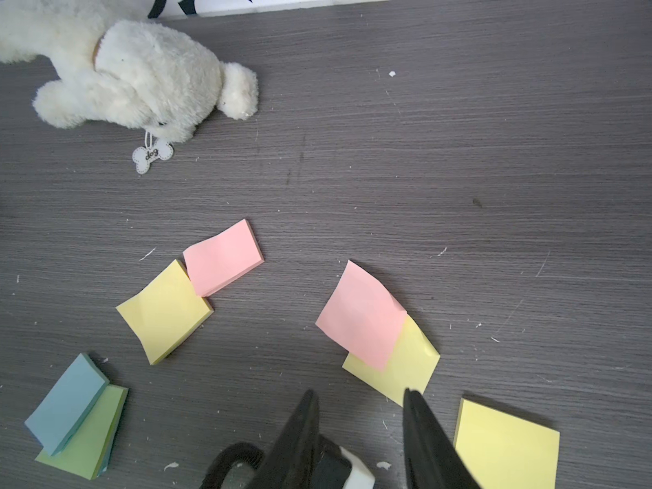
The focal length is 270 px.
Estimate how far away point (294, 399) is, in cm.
27.0
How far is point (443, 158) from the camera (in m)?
0.299
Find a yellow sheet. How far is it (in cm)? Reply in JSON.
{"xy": [414, 359], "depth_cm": 24.8}
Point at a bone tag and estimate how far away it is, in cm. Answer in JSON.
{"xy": [161, 150], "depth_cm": 35.6}
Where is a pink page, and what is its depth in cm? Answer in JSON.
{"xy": [362, 316], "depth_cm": 26.0}
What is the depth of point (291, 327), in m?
0.285
